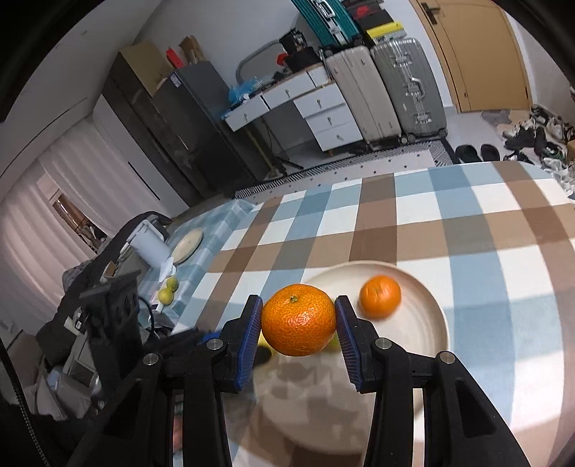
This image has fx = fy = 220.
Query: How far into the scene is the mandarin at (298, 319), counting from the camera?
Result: About 102 mm.
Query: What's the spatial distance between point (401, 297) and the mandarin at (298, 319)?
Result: About 137 mm.
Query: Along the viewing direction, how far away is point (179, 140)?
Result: About 1881 mm.
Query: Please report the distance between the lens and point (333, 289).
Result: About 257 mm.
